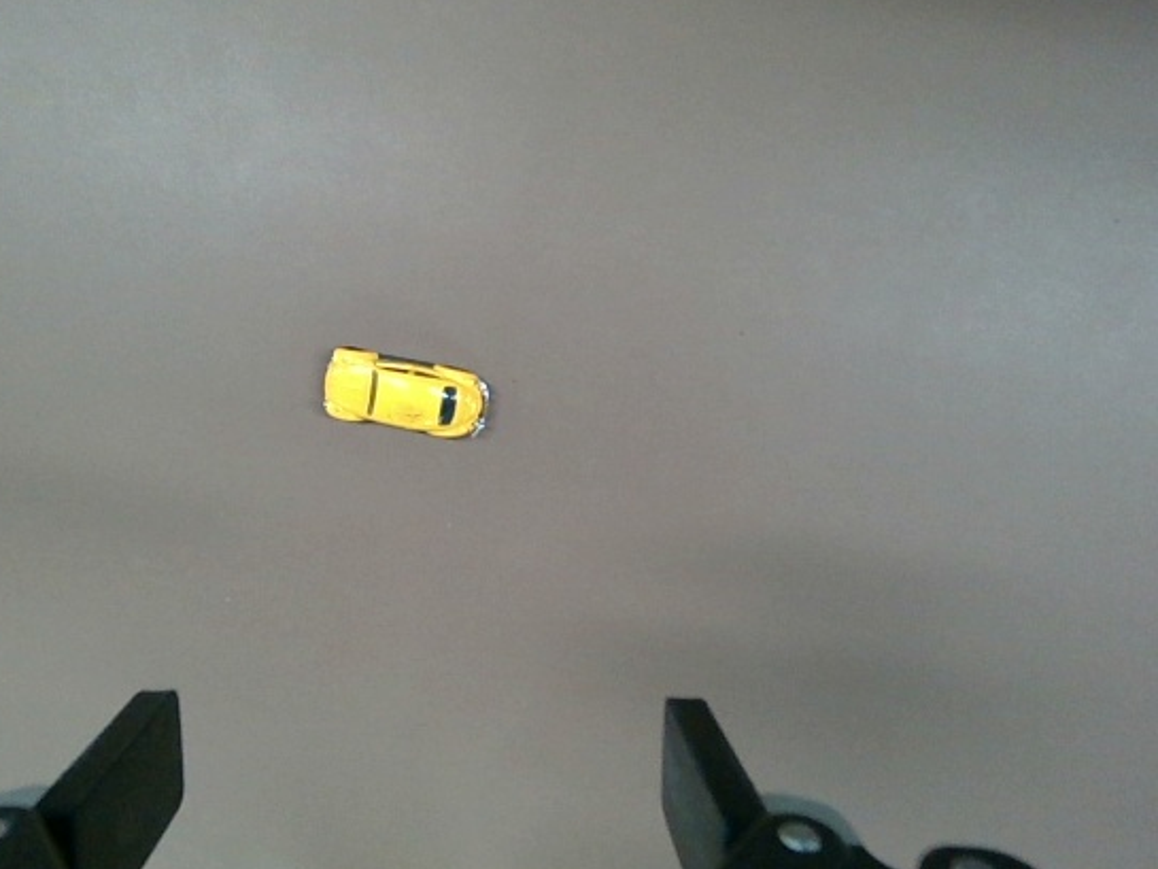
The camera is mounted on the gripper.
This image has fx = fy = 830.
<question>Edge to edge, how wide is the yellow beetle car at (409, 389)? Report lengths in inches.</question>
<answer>1.8 in</answer>
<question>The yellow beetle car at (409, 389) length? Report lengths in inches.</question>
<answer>4.3 in</answer>
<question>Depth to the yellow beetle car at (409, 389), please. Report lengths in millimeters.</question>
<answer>529 mm</answer>
